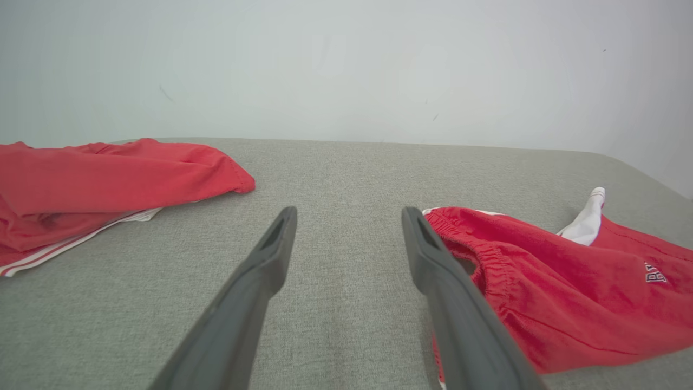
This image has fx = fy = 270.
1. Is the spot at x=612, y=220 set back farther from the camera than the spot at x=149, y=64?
No
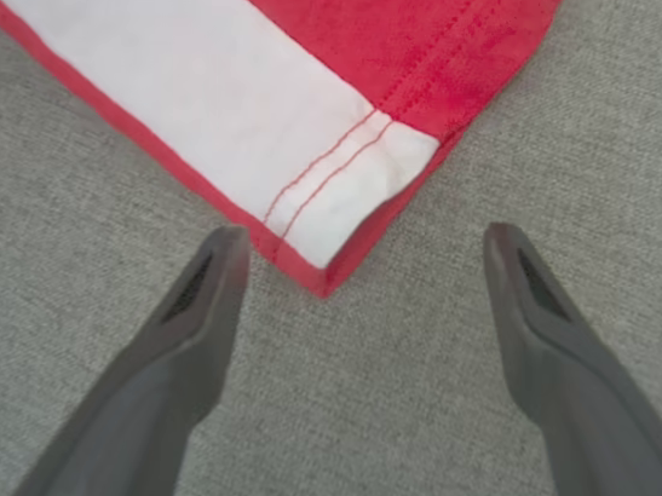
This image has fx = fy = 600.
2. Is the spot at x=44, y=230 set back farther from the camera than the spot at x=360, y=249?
Yes
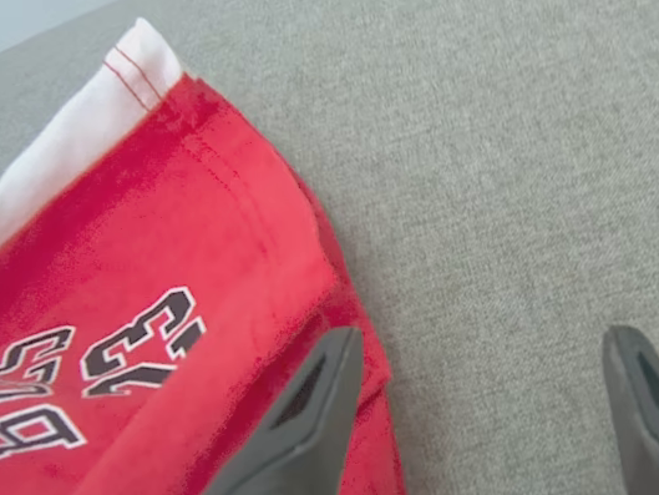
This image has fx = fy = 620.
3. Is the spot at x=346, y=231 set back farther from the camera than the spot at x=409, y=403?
Yes
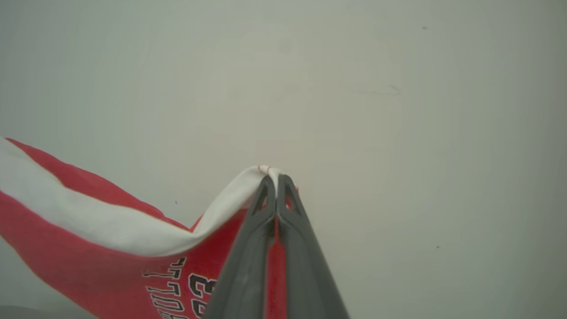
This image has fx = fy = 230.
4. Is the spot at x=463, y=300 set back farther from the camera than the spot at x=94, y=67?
No
